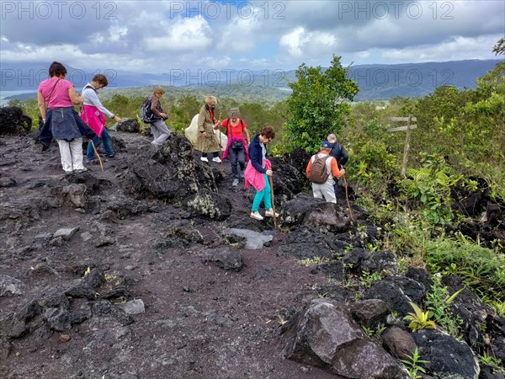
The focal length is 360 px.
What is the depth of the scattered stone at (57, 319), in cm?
384.2
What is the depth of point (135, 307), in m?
4.30
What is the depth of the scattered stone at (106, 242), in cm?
584.0
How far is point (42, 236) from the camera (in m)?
5.93
